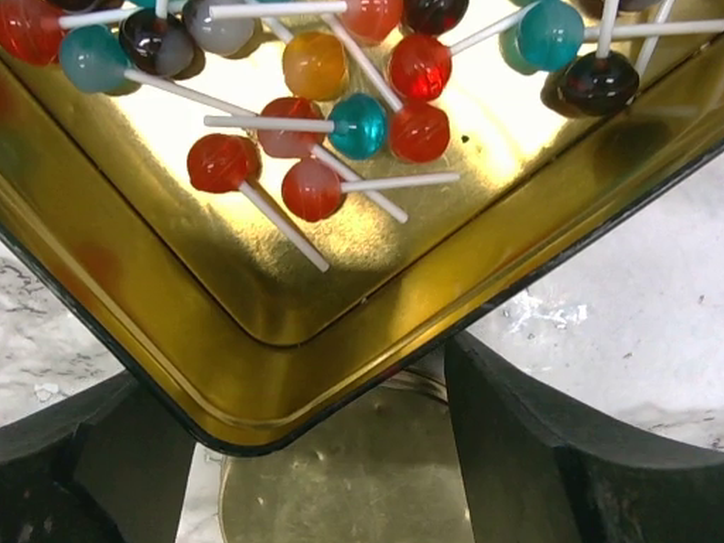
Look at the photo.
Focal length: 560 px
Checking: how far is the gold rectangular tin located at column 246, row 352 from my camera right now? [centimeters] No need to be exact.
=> 14 centimeters
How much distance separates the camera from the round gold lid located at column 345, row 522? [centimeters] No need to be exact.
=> 15 centimeters
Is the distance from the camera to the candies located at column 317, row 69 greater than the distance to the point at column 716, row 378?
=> no
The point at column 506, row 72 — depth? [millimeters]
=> 129 millimeters
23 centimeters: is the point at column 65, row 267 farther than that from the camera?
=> no
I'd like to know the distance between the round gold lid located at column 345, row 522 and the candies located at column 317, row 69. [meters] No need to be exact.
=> 0.12 meters
